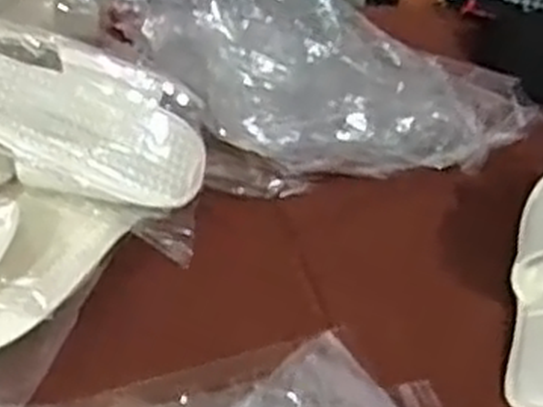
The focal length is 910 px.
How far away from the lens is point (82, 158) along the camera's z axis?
636 millimetres

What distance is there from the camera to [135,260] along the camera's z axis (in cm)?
70.2

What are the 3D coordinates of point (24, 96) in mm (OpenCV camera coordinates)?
(-176, -77, 642)

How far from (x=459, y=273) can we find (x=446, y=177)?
10.8cm

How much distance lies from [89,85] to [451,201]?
31.2cm

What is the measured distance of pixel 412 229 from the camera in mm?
750

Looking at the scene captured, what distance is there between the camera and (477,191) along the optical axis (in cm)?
77.6

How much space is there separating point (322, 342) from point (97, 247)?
16.7 centimetres

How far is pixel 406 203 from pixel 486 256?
84 millimetres

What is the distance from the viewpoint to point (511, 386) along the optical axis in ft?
1.987

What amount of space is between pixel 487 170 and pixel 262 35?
0.265m

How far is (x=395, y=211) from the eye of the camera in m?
0.765

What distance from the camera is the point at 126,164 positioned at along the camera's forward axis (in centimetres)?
64.7

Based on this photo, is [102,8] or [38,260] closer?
[38,260]

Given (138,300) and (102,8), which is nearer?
(138,300)

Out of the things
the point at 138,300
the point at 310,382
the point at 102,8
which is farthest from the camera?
the point at 102,8

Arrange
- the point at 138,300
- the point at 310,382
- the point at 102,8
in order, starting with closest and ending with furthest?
1. the point at 310,382
2. the point at 138,300
3. the point at 102,8

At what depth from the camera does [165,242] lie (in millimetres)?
617

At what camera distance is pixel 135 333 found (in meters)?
0.685

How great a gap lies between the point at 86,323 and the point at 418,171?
31.3 cm

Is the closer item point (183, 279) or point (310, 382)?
point (310, 382)

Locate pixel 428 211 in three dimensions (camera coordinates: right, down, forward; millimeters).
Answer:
(129, 7, 763)

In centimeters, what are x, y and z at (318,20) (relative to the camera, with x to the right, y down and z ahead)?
(5.1, -20.1, 101.7)
